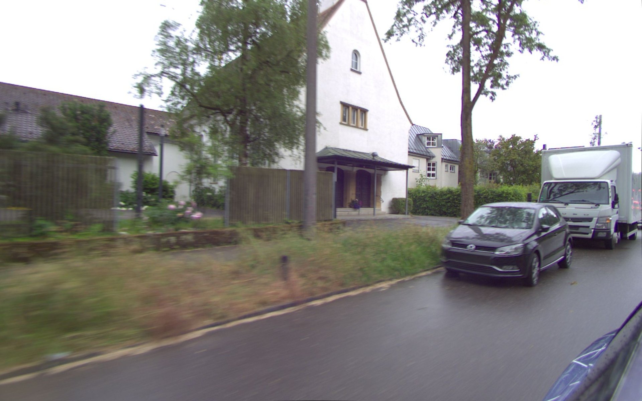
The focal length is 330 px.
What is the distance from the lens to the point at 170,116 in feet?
34.4

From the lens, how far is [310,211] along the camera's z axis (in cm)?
976

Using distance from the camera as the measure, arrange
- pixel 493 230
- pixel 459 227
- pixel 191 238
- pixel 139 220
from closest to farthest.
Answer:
pixel 493 230, pixel 459 227, pixel 191 238, pixel 139 220

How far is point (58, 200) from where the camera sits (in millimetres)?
6592

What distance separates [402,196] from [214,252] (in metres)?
17.0

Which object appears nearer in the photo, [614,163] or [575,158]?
[614,163]

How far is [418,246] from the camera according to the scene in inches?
298

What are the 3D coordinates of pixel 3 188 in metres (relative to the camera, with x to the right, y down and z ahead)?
(-5.75, -0.14, 6.10)

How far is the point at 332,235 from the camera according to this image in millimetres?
6953

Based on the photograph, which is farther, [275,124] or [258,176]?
[275,124]

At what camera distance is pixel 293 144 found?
13.2 metres

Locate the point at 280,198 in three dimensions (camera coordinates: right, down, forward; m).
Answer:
(-1.10, 0.07, 10.09)

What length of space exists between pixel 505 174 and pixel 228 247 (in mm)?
41191

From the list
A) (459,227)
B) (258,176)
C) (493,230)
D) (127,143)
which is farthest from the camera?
(127,143)

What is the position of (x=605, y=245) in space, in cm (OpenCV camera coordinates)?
(933, 153, 1071)

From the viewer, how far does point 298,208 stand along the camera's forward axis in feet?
34.6

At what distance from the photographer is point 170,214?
27.2 ft

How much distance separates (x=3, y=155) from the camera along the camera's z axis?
20.0 feet

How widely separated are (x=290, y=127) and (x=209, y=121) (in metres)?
3.68

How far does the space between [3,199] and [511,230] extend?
9323mm

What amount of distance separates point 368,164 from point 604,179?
10933 millimetres

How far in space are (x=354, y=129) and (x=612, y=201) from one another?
12.9m

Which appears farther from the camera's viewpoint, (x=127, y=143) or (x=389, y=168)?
(x=389, y=168)
